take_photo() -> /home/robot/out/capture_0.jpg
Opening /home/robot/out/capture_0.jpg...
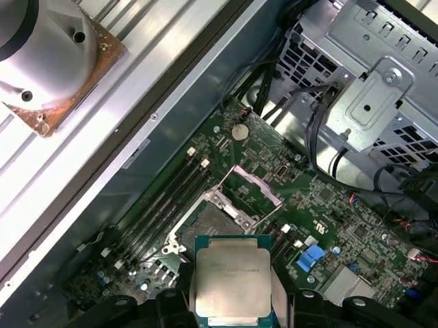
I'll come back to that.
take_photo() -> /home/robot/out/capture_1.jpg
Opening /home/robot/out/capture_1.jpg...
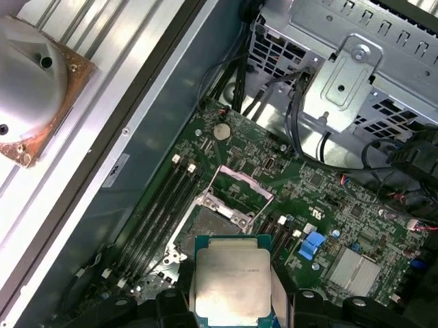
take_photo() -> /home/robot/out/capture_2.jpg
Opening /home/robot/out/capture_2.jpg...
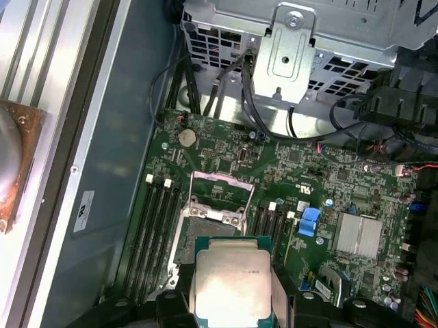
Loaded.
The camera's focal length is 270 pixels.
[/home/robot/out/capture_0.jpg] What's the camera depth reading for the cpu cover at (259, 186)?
323 millimeters
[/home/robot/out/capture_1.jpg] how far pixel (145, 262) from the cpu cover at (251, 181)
151 millimeters
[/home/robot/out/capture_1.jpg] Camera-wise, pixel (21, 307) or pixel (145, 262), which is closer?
Pixel (21, 307)
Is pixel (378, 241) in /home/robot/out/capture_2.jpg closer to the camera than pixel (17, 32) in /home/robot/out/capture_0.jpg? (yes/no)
No
